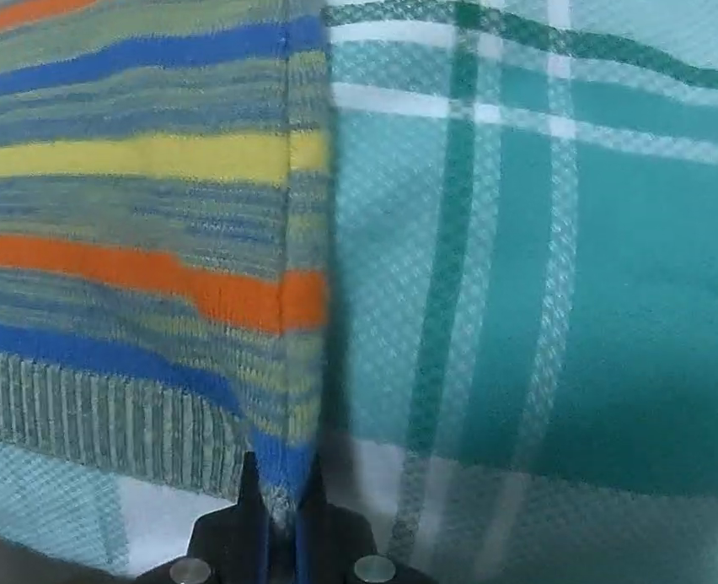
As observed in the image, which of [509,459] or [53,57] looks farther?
[53,57]

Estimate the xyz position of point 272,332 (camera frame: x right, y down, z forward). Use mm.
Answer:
(-17, 8, 100)

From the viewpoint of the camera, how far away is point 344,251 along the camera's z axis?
104 millimetres

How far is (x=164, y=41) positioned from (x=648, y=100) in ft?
0.390

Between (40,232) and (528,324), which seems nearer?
(528,324)

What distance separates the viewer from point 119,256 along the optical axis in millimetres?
116

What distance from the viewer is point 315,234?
0.102 m

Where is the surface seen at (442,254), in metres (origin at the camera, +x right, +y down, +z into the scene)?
(0.016, -0.007, 0.101)

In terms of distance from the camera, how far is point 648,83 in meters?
0.100

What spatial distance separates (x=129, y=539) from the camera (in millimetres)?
112

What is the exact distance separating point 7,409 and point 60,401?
2.0cm

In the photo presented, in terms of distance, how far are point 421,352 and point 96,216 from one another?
0.085 m

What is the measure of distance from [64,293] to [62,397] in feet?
0.088

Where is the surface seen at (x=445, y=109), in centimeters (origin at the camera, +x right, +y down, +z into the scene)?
(1.9, -3.8, 10.4)

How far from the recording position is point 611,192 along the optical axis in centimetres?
9.9

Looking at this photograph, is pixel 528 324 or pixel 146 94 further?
pixel 146 94

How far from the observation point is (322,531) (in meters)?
0.085

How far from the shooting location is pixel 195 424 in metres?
0.109

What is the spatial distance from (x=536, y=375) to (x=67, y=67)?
0.147m

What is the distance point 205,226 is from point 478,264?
0.187 feet

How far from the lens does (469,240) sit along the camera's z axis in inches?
3.97
